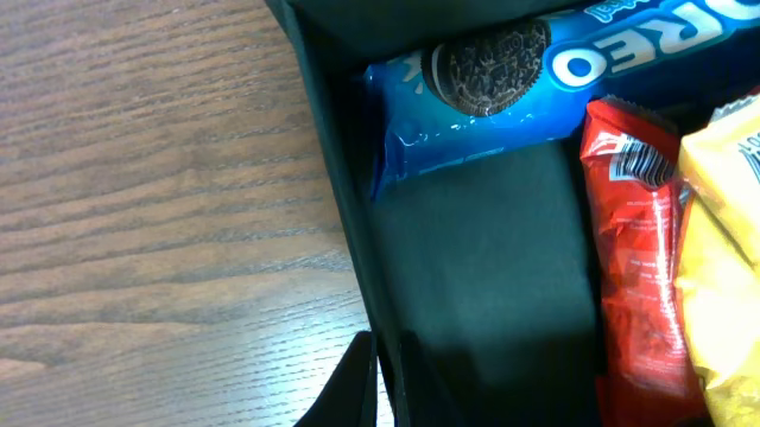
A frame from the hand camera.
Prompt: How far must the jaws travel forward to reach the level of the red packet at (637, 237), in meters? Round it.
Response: Around 0.04 meters to go.

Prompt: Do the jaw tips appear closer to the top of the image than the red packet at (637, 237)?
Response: No.

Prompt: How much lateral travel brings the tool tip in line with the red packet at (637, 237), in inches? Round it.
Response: Close to 3 inches right.

